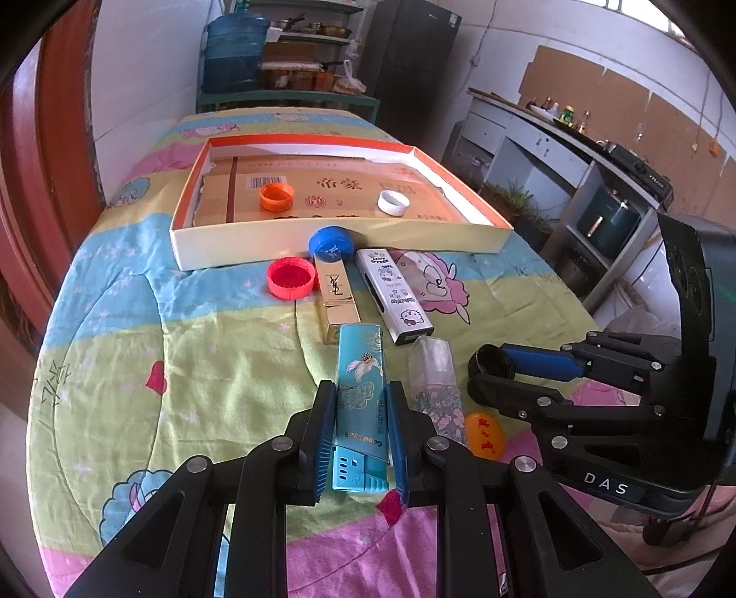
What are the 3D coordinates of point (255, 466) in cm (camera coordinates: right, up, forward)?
(-2.8, -3.9, 6.2)

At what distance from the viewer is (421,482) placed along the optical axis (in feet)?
0.21

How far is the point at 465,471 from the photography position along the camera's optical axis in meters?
0.06

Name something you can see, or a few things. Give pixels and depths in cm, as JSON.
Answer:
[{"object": "quilt", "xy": [221, 368], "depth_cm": 13.1}, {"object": "teal box", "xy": [359, 396], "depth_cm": 11.7}, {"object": "tray", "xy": [437, 234], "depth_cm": 22.3}]

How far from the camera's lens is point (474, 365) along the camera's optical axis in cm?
15.5

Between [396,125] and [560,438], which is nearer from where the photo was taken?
[560,438]

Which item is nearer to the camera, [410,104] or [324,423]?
[324,423]

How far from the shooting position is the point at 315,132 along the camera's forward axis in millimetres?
445

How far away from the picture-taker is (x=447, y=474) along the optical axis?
2.40 inches

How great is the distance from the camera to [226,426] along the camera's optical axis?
0.372 ft

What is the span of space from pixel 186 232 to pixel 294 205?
0.373 ft

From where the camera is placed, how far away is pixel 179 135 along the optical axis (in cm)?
37.4

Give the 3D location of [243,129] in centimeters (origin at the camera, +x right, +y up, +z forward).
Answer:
(-22.4, 34.7, 41.4)

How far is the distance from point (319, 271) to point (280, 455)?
0.395ft

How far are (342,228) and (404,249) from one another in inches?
2.45

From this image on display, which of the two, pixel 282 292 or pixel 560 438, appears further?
pixel 282 292

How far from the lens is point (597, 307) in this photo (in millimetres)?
1027

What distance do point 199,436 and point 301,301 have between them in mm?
99
